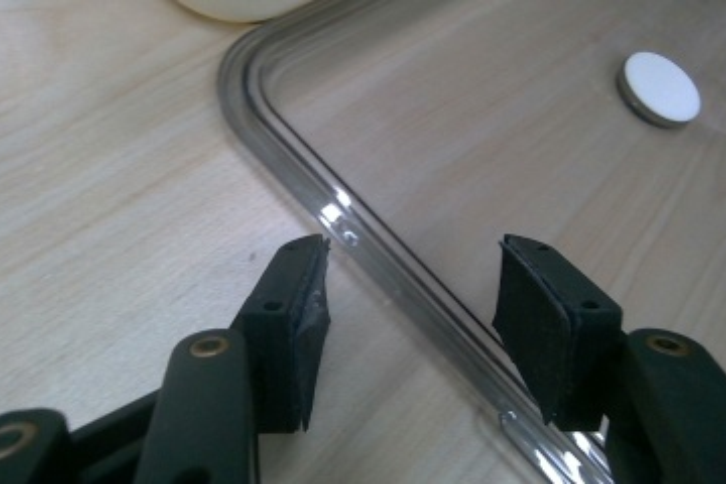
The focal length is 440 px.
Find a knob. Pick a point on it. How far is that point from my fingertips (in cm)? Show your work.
Where the fingertips would meet: pixel (408, 271), depth ≈ 11.4 cm
Knob: pixel (658, 89), depth ≈ 17.7 cm
Ahead = object depth - fingertip depth = 17.7 - 11.4 = 6.3 cm
Right of the fingertips ≈ 10.7 cm
Down from the fingertips ≈ -7.0 cm
Total distance = √(ahead² + right² + down²) = √(6.3² + 10.7² + (-7.0)²) = 14.3 cm
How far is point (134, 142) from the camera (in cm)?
11.7
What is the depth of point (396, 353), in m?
0.113
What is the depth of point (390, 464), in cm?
10.3
